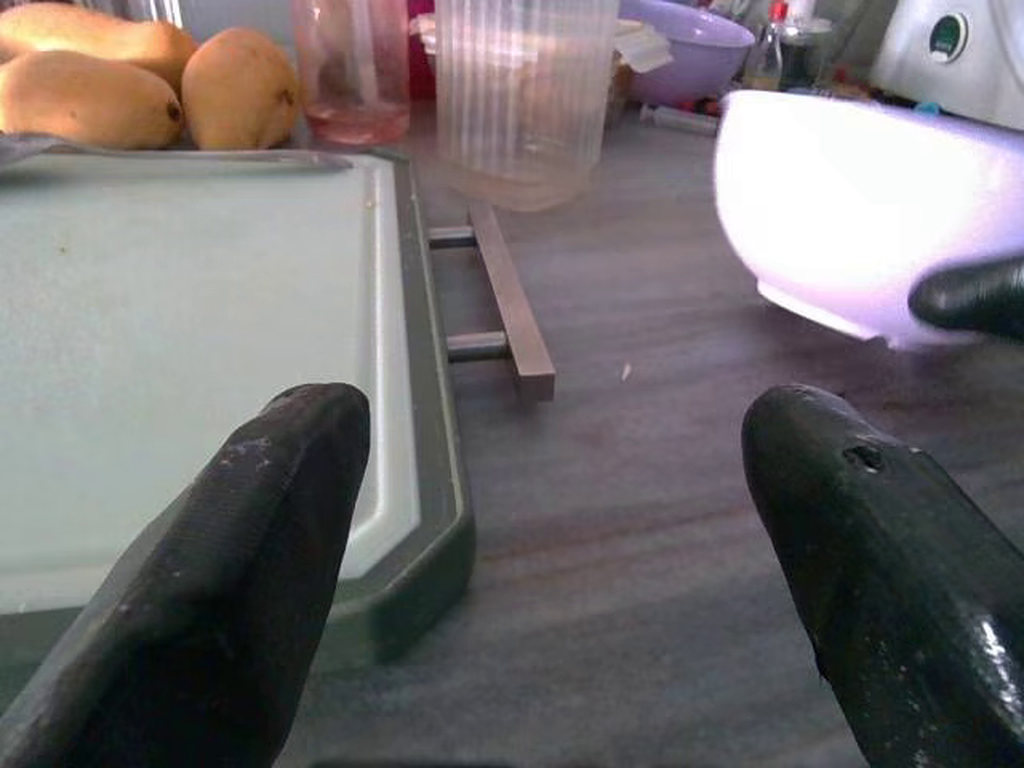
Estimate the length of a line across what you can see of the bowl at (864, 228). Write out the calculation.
Real size ≈ 6.5 cm
Opposite edges: (847, 333), (884, 107)
Size in the image = sqrt((884 - 847)^2 + (333 - 107)^2) = 229 px
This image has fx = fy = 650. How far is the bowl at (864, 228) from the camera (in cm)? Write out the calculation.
Distance = focal length * real size / size in the image = 650 * 6.5 / 229 = 18.4 cm
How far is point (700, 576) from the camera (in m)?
0.15
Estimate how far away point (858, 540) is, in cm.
6.7
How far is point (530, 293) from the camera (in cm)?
25.0
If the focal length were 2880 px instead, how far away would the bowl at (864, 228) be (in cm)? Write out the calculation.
Distance = focal length * real size / size in the image = 2880 * 6.5 / 229 = 81.7 cm
